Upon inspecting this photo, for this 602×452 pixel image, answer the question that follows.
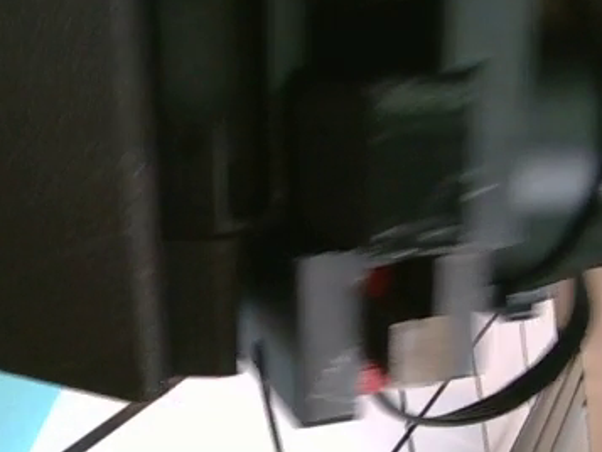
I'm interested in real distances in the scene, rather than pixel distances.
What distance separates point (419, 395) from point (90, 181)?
291 millimetres

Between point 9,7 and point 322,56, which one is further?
point 322,56

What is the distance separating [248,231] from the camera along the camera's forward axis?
0.292 feet

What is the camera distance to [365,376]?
0.088m

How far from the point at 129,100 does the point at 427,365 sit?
0.048 m

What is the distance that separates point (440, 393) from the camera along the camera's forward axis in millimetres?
362

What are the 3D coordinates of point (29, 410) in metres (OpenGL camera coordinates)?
(-0.063, -0.043, -0.146)

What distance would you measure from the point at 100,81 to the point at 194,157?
1.6 centimetres

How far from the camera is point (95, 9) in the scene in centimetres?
7.1

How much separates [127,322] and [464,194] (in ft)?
0.136

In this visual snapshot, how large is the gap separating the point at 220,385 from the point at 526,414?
14.45 inches

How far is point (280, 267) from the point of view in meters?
0.086

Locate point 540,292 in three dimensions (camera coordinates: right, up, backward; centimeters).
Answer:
(4.5, -1.3, -13.3)

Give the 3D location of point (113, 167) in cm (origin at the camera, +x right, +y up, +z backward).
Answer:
(-2.1, 0.7, -7.4)

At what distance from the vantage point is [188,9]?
80mm

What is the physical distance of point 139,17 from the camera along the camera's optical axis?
0.074 meters

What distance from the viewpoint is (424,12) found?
0.248 ft

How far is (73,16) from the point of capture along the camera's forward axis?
0.071 metres
